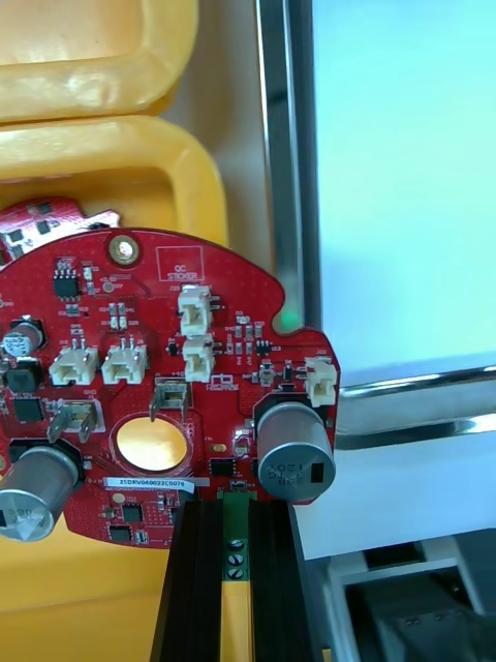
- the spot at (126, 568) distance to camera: 268 millimeters
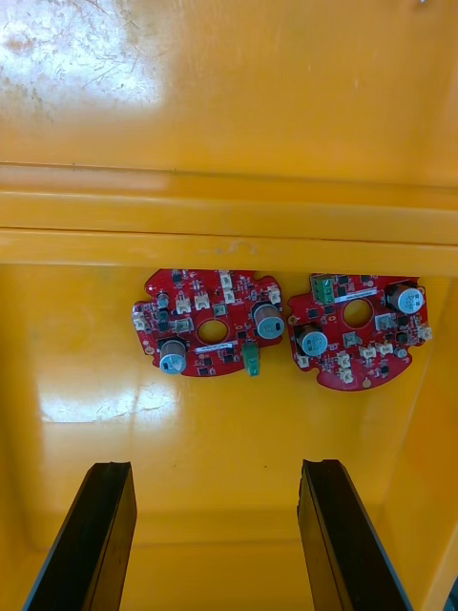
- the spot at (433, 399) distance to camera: 262 millimeters
